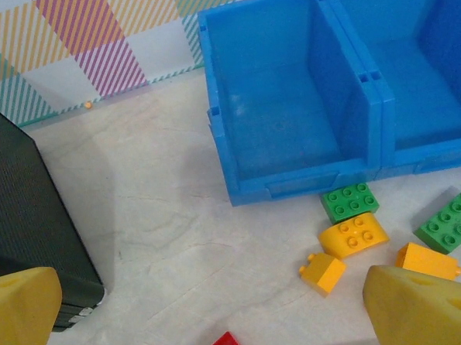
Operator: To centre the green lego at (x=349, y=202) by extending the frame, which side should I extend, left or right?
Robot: Right
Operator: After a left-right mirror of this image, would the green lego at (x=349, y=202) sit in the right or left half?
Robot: Left
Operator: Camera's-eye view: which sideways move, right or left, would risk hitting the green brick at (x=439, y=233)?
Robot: Right
